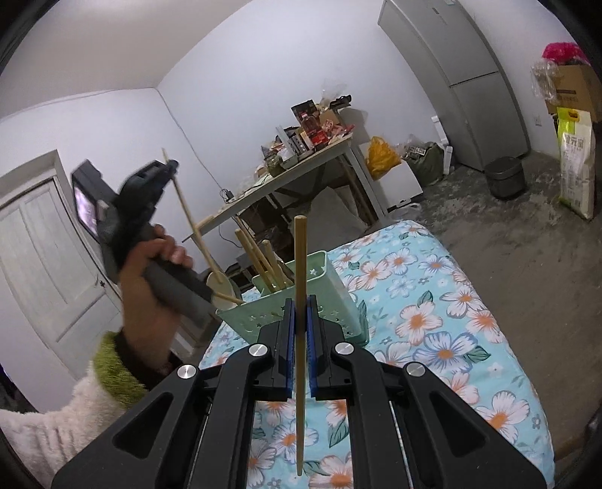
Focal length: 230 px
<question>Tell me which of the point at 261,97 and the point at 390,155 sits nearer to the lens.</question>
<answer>The point at 390,155.</answer>
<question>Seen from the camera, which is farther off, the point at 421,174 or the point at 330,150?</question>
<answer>The point at 421,174.</answer>
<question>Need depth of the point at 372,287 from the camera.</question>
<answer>0.38m.</answer>
